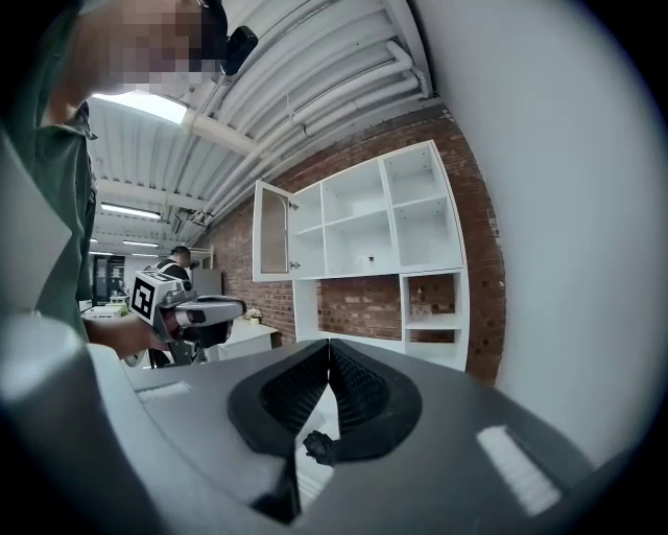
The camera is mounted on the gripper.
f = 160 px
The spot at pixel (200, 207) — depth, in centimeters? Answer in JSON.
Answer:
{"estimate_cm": 259}
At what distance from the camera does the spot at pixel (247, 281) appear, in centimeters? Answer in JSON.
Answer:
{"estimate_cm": 204}
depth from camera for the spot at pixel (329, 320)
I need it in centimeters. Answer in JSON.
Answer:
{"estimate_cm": 126}
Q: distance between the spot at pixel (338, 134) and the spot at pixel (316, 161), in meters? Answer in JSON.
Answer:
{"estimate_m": 0.35}
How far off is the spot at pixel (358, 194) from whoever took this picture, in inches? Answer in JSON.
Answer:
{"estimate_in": 44}
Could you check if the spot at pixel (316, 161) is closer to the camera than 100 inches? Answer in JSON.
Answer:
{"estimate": true}
